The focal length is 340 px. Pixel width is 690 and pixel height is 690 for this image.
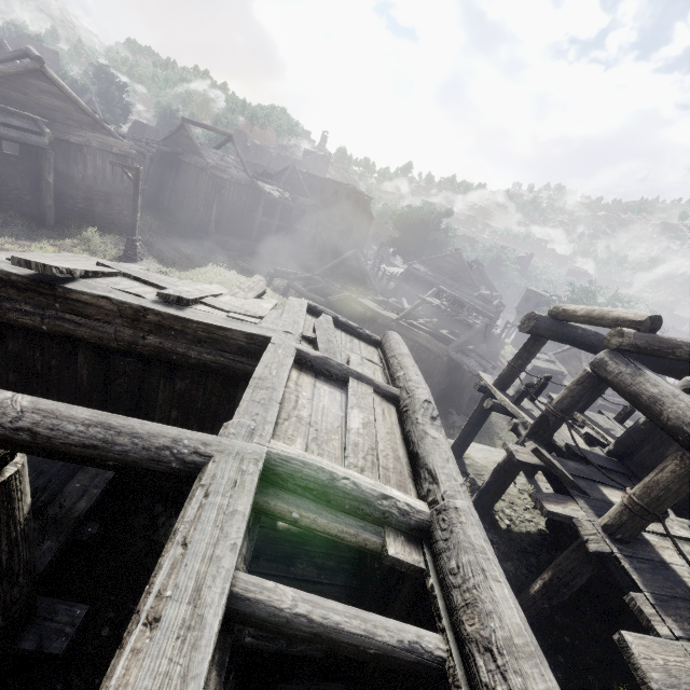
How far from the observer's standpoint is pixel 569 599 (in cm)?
697

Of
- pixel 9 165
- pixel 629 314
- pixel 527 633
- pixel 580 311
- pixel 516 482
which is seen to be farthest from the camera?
pixel 9 165

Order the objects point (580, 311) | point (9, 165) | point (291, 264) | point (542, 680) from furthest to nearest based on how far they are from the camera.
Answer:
1. point (291, 264)
2. point (9, 165)
3. point (580, 311)
4. point (542, 680)

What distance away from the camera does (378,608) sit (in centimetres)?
448

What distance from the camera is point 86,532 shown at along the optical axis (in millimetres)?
4926

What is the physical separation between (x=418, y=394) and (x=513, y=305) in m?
84.4

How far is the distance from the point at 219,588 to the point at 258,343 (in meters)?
3.46

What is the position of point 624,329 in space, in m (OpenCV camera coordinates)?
(4.96, -0.28, 6.11)

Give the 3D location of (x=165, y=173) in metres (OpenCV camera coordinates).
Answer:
(-18.08, -17.32, 34.75)

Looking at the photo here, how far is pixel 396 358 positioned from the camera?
618 cm

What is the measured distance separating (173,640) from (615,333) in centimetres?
751

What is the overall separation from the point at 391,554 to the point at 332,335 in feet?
12.1

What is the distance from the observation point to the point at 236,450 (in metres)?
2.83

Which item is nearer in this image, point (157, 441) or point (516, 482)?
point (157, 441)

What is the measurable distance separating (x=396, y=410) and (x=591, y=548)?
11.3ft

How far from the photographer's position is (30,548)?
3.54 m

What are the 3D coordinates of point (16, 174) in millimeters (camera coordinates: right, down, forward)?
(-17976, -9357, 18891)

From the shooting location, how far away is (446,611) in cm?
270

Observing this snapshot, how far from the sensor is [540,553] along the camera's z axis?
788 centimetres

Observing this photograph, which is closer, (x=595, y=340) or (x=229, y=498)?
(x=229, y=498)

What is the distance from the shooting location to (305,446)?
11.4 ft

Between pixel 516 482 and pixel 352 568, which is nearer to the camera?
pixel 352 568

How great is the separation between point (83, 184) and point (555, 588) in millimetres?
28466
